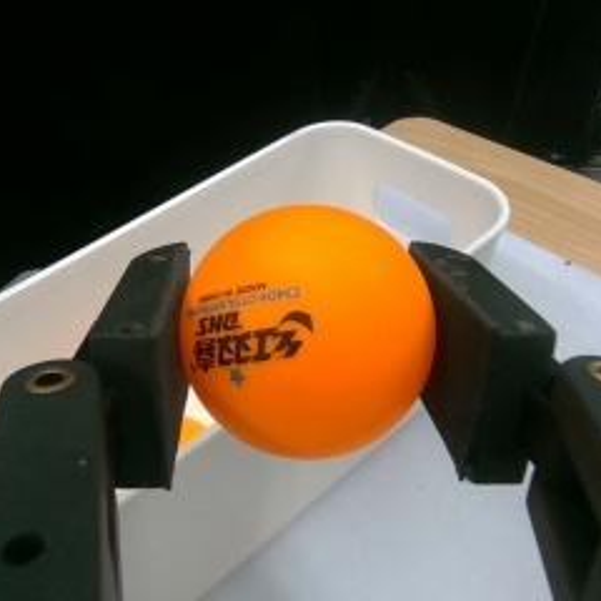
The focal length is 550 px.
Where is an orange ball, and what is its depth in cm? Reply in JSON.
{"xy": [309, 319], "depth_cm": 7.8}
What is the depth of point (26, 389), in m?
0.070
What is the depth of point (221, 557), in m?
0.185
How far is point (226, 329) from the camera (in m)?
0.081
